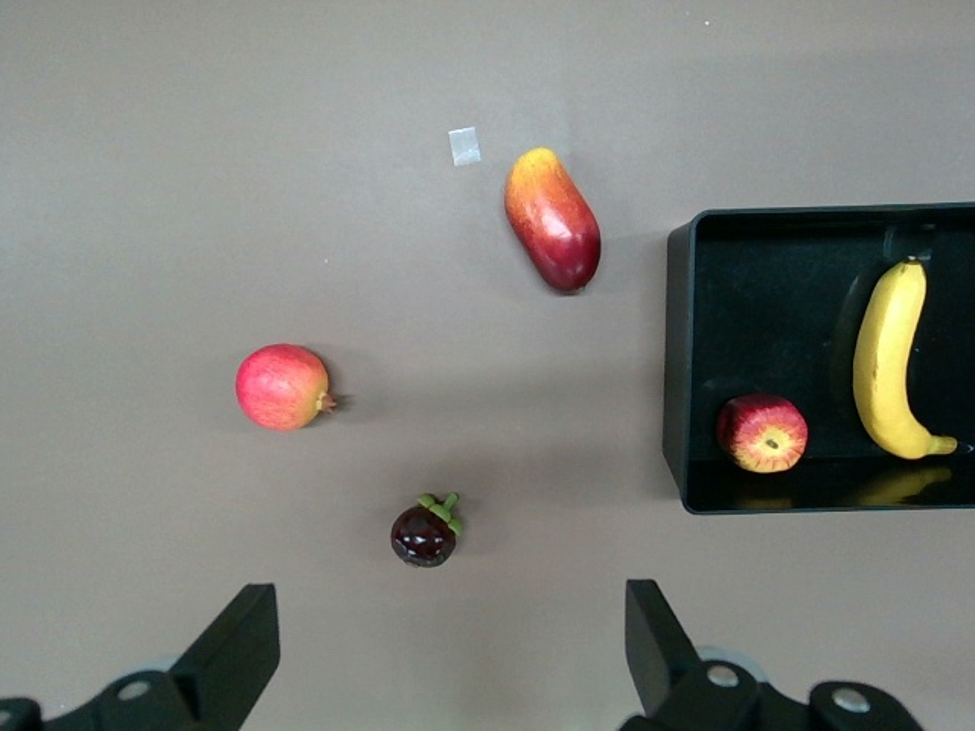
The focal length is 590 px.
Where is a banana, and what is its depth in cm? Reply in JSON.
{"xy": [891, 316], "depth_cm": 50.5}
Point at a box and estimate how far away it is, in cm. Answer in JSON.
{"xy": [770, 285], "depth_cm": 53.7}
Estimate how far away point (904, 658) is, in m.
0.611
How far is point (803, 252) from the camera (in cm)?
53.0
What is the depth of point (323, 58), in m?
0.505
